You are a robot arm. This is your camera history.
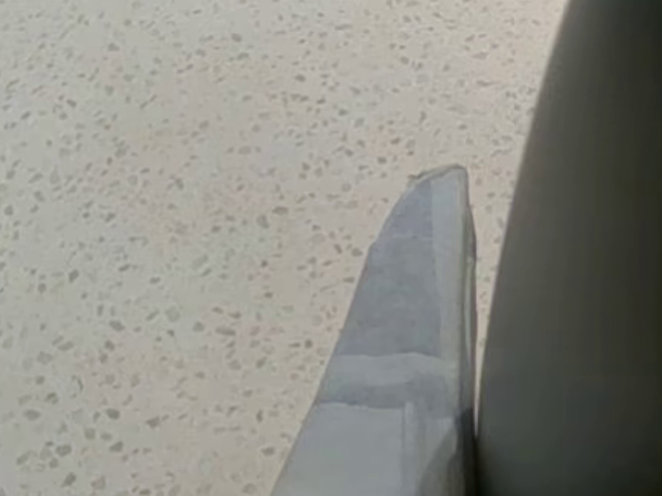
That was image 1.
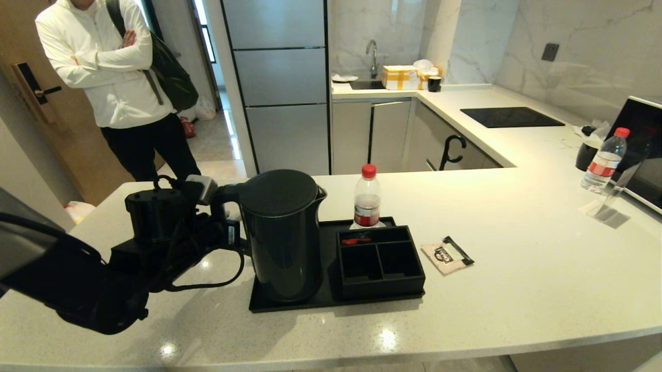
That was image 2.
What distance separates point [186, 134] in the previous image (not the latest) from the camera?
Point [186, 134] in the previous image (not the latest) sits about 35.6 centimeters away.
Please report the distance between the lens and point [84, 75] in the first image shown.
That's 38.1 centimeters.
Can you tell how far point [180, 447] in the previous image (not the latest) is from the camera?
29.2 centimeters or so.
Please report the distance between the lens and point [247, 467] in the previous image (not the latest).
Roughly 28.5 centimeters.
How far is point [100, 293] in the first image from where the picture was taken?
Around 32.6 centimeters.
